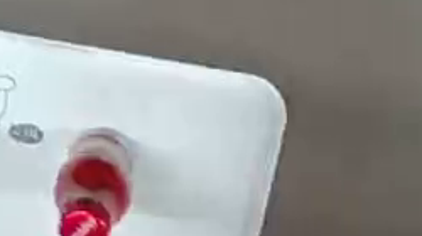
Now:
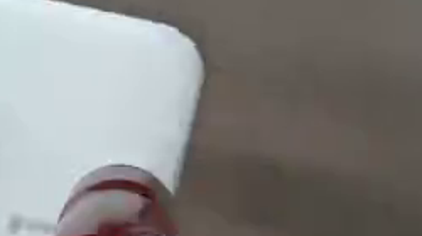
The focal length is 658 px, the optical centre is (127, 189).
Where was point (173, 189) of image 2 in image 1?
[259, 226]
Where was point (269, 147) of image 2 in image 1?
[343, 176]
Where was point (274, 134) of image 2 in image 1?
[347, 164]
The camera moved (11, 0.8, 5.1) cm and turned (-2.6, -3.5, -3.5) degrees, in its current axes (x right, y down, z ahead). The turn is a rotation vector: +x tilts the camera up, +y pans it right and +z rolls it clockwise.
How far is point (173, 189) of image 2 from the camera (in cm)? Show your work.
Match in image 1: (259, 226)
Lens distortion: small
Without the rotation = (259, 226) rotated by (2.6, 3.5, 3.5) degrees = (299, 206)
Shift in x = 299 − 173 = 126 px
Pixels from centre = 299 − 127 = 172 px
Depth = (focal length × move right − pixels from centre × move ahead) / shift = (658 × 11 − 172 × 5.1) / 126 = (7238 − 877.2) / 126 = 6360.8 / 126 = 50.5 cm
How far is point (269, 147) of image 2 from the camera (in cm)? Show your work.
Match in image 1: (343, 176)
Lens distortion: small
Without the rotation = (343, 176) rotated by (2.6, 3.5, 3.5) degrees = (390, 160)
Shift in x = 390 − 269 = 121 px
Pixels from centre = 390 − 127 = 263 px
Depth = (focal length × move right − pixels from centre × move ahead) / shift = (658 × 11 − 263 × 5.1) / 121 = (7238 − 1341.3) / 121 = 5896.7 / 121 = 48.7 cm
